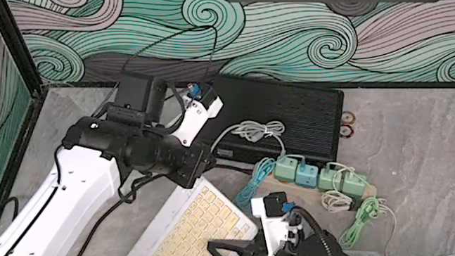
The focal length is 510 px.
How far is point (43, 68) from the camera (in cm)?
124.5
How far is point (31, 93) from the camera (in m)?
1.264
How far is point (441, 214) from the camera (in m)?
1.016
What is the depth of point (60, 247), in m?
0.500
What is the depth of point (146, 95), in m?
0.653
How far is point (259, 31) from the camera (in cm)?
117.0
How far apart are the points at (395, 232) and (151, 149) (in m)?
0.538
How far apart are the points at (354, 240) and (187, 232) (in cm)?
32.4
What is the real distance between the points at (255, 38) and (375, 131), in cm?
34.7
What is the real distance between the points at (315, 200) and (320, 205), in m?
0.024
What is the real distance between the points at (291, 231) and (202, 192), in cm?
16.5
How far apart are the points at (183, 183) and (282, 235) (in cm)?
16.5
